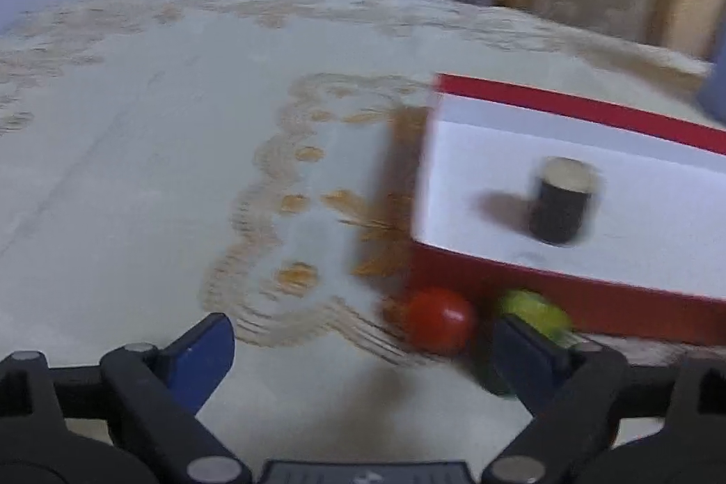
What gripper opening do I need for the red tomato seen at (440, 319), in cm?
about 3.0 cm
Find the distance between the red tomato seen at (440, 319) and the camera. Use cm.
about 19.1 cm
